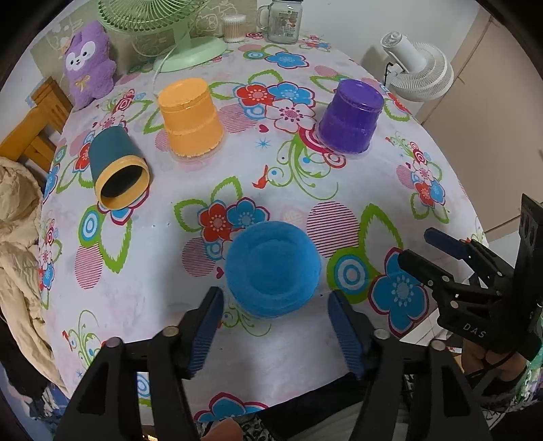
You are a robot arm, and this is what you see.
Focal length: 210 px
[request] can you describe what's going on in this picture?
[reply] a black gripper reaches over a table with a bright floral cover, with a few colorful cups spread across it. there's a purple stuffed toy, a green fan and a glass jar toward the back. another black gripper is coming in from the right, with someone's hand near it.
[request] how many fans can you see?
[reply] there are two fans.
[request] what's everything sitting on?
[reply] a table with a floral tablecloth
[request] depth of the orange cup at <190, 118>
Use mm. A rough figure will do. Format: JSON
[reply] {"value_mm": 168}
